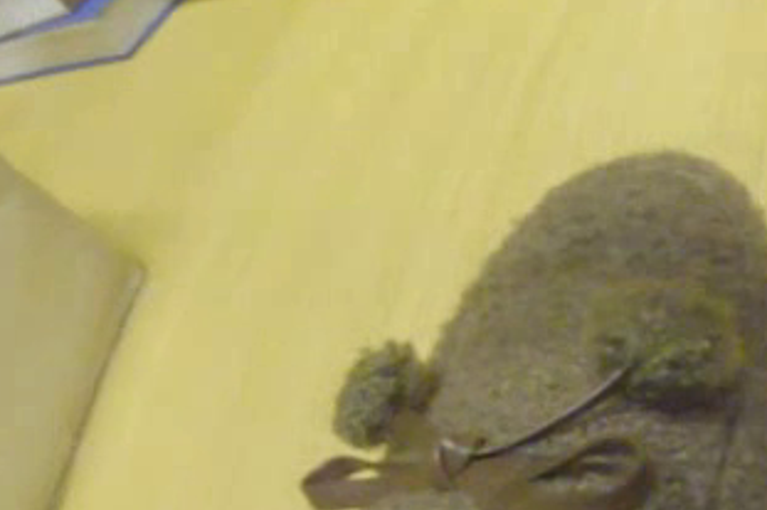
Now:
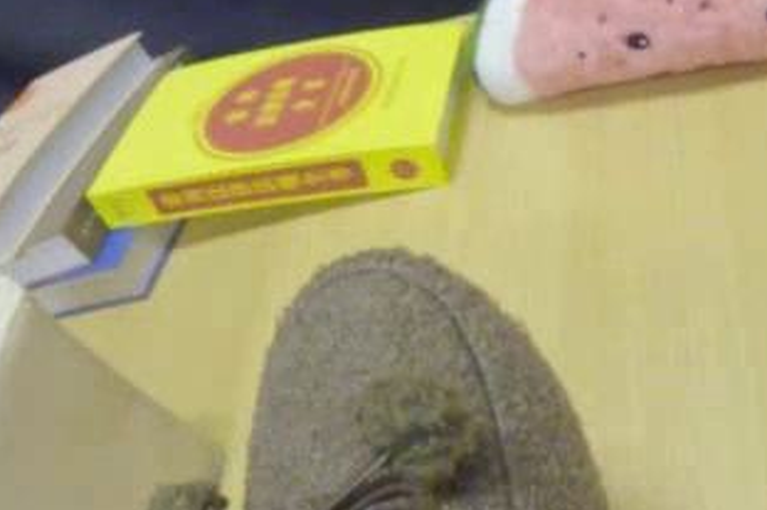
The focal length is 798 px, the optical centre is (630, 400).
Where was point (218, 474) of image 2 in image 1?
[112, 315]
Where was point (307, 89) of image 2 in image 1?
out of view
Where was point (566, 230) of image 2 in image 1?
[717, 38]
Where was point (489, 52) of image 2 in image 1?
out of view
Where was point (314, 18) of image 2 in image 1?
out of view
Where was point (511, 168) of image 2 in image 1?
out of view
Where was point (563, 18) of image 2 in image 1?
out of view
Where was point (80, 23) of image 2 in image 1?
out of view
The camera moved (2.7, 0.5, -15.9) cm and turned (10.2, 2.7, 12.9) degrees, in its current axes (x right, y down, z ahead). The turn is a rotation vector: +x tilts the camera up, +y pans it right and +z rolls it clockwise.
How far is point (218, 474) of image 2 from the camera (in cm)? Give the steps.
Match in image 1: (112, 315)
Lens distortion: too large to triangulate
Depth ≈ 39.3 cm
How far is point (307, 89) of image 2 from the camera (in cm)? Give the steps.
Match in image 1: out of view, so can't triangulate
Depth ≈ 51.7 cm
